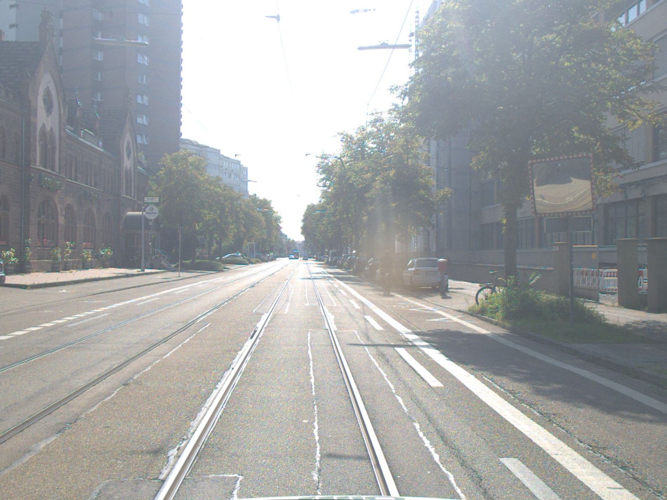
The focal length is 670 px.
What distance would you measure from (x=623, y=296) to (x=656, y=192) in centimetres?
1823

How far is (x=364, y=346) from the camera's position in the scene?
11.4 meters

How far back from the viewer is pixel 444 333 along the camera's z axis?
44.4 feet

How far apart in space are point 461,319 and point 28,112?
27128 millimetres

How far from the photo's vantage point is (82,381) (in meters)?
8.02

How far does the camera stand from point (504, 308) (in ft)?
53.6

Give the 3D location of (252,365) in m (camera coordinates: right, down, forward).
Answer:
(-1.12, 1.53, 9.34)

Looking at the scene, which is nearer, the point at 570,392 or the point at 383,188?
the point at 570,392

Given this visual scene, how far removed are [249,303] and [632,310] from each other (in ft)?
35.8

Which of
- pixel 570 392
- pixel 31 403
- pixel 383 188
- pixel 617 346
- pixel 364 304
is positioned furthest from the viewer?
pixel 383 188

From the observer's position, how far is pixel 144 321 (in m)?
15.2

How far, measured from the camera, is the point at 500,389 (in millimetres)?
7980

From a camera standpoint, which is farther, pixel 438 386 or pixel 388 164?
pixel 388 164

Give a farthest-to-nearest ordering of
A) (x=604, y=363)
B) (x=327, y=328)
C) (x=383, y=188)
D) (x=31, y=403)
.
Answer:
(x=383, y=188) > (x=327, y=328) > (x=604, y=363) > (x=31, y=403)

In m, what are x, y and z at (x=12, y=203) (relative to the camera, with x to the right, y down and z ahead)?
(-15.91, -2.23, 33.00)

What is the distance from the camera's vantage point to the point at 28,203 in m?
34.2

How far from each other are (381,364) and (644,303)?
13.5 metres

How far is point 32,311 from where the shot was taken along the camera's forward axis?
17.6 m

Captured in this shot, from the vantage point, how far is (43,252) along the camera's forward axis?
36069mm

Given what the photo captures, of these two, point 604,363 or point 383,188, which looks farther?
point 383,188

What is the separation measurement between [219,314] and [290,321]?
90.0 inches

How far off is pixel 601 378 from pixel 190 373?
17.3 feet

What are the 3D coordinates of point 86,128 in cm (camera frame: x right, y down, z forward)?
(-1796, -844, 4856)
